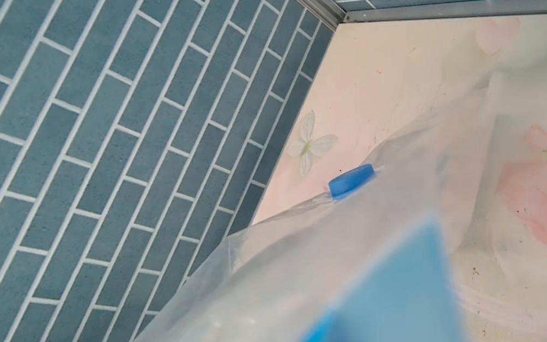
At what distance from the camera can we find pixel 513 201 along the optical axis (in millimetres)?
334

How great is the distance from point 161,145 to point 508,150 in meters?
0.48

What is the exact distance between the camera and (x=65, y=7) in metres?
0.50

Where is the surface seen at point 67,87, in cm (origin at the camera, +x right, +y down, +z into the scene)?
(-27.1, -10.8, 52.6)

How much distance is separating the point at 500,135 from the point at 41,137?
1.862ft

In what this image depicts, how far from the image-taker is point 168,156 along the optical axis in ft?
2.01

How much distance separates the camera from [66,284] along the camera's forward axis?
59.1 cm

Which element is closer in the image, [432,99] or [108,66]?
[432,99]

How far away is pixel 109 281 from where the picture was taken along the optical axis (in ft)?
2.04

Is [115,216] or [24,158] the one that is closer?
[24,158]

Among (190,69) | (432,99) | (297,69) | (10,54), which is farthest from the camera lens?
(297,69)

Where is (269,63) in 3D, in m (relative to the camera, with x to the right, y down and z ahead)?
(-0.004, -0.183, 0.654)

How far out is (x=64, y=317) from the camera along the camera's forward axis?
603mm

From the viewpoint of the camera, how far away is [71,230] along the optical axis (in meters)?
0.58

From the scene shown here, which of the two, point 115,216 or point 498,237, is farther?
point 115,216

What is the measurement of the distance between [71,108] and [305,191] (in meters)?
0.35

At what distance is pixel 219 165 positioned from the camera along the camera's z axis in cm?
66.0

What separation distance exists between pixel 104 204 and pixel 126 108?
13.6 centimetres

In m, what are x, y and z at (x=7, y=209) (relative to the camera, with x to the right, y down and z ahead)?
(-0.337, 0.041, 0.535)

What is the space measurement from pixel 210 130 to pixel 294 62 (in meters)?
0.20

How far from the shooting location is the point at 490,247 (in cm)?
34.1

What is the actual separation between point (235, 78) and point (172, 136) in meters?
0.14

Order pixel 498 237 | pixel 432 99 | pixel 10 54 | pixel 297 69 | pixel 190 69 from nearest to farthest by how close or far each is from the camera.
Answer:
pixel 498 237 < pixel 432 99 < pixel 10 54 < pixel 190 69 < pixel 297 69
